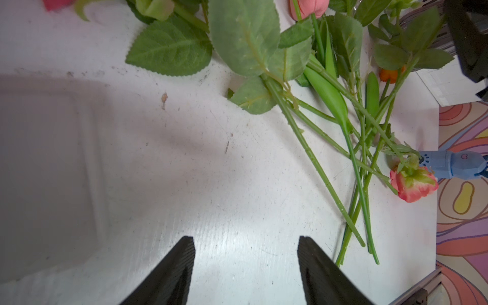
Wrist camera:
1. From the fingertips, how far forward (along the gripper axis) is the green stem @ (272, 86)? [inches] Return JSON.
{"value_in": 2.8}
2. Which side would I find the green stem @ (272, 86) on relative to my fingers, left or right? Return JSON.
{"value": "right"}
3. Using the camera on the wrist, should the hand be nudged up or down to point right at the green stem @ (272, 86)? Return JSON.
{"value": "up"}
